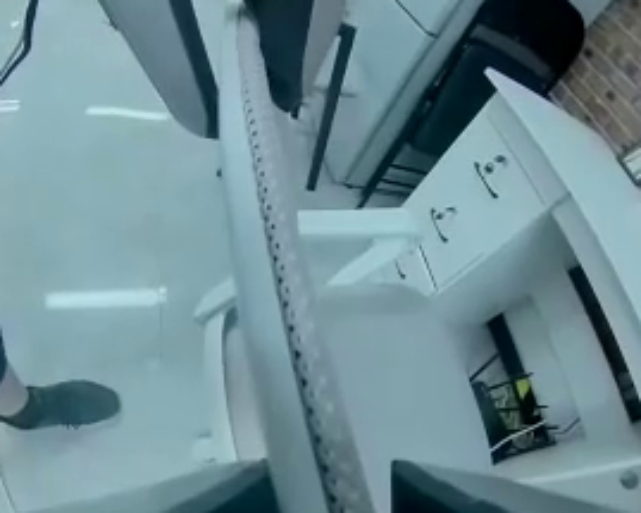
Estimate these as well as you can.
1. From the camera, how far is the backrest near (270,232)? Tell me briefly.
Depth: 8.8 cm.
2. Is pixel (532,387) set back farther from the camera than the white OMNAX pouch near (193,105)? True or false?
I'd need a view that shows the white OMNAX pouch, and this one doesn't.
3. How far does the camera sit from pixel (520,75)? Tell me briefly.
99.5 cm or so.
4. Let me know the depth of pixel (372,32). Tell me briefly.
I'd say 112.5 cm.
